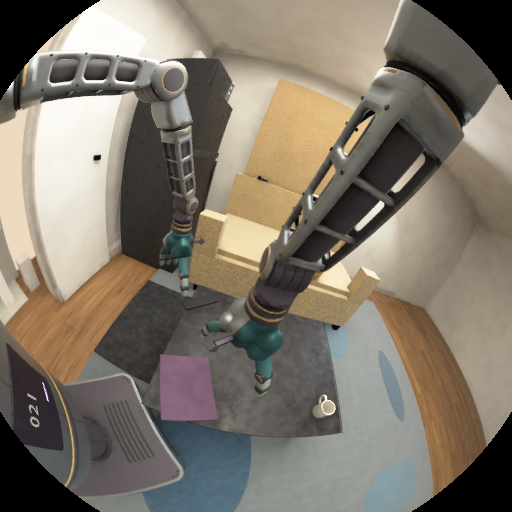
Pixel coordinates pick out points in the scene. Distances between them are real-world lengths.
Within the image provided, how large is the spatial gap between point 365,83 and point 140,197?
2.663 meters

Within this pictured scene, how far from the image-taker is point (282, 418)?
50.1 cm

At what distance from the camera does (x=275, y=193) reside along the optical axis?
1.964 meters

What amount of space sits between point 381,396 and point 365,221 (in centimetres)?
224.5

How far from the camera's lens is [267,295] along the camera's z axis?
29.4cm

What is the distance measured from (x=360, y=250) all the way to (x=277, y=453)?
2740 millimetres

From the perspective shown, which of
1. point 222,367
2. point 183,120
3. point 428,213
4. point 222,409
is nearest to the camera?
point 183,120

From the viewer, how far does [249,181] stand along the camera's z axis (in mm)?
1922

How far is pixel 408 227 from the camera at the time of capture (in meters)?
2.208

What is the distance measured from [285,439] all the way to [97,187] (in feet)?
7.040

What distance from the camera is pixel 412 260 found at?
8.112ft

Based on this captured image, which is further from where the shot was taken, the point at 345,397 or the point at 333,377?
the point at 345,397

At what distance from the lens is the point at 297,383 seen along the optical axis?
2.171 feet

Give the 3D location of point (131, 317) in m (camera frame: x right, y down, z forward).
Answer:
(-0.889, 0.439, 1.024)

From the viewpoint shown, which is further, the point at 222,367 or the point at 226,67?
the point at 226,67

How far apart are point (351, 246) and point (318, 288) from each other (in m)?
1.335

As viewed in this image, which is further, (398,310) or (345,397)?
(398,310)

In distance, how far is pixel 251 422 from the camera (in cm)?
46.5

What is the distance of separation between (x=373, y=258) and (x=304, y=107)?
2443 mm

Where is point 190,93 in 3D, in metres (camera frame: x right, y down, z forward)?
(-0.454, -1.127, 0.831)

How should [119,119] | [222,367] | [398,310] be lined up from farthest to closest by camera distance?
[398,310], [119,119], [222,367]

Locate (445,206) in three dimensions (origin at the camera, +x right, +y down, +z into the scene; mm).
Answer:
(3444, -900, 1879)

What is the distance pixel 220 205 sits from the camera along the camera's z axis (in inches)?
94.03
